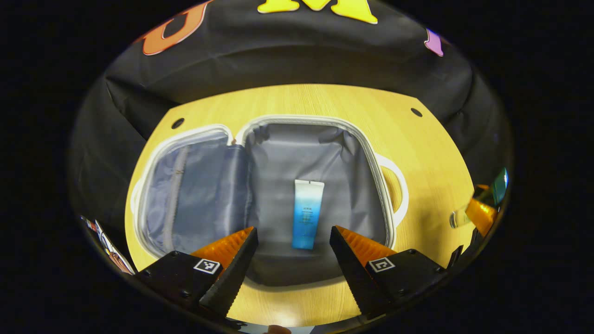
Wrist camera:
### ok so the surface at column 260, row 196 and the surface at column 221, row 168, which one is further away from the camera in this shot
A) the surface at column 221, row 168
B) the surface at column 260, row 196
B

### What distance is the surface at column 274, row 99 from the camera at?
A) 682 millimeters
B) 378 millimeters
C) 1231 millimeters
B

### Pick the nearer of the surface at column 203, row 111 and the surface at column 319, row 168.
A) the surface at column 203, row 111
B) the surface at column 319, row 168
B

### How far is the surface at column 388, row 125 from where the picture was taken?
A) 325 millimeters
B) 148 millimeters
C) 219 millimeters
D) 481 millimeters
A

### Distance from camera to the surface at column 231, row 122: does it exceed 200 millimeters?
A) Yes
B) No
A

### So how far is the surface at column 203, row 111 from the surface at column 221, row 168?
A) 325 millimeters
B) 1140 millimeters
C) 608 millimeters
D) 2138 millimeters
A

